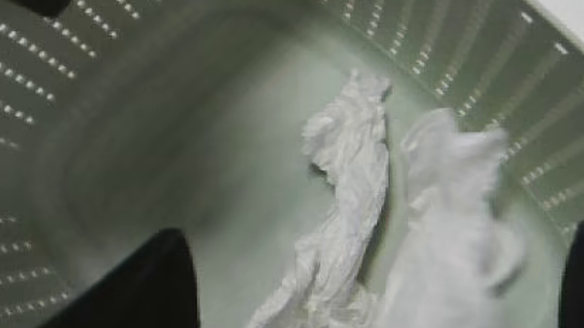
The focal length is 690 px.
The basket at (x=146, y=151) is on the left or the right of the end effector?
The basket at (x=146, y=151)? left.
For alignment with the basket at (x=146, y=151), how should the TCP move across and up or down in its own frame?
Shift 3.4 in left and 1.6 in down.
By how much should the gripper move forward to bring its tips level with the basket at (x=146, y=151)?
5.6 in from the fingertips.
